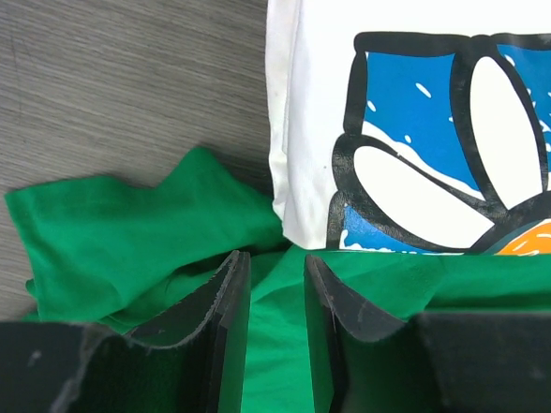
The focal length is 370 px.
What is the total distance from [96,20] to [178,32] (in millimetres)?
44

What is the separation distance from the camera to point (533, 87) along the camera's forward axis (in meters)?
0.145

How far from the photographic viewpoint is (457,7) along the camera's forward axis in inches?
5.26

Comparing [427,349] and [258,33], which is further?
[258,33]

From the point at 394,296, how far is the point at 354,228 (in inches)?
5.00

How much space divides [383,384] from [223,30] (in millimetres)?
206

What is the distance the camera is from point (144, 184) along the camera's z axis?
237 mm

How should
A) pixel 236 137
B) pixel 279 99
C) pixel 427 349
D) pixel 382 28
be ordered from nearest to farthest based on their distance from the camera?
pixel 427 349
pixel 382 28
pixel 279 99
pixel 236 137

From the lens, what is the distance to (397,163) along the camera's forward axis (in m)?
0.147

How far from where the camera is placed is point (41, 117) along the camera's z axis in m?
0.221

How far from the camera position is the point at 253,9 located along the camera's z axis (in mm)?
204

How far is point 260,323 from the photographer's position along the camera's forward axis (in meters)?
0.248

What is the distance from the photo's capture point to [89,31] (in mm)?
206

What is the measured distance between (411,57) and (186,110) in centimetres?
13.4

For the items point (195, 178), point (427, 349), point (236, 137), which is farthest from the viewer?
point (236, 137)

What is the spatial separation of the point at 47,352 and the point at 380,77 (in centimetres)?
13.3

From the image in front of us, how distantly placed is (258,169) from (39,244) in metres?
0.141

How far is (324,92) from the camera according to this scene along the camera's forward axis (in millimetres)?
134

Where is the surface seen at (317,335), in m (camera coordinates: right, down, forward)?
(0.011, 0.033, 0.093)

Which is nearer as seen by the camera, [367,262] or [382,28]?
[382,28]

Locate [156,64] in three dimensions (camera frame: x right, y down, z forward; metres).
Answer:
(-0.068, -0.081, 0.213)

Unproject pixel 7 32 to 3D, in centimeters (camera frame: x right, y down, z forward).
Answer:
(-14.6, -9.5, 20.5)
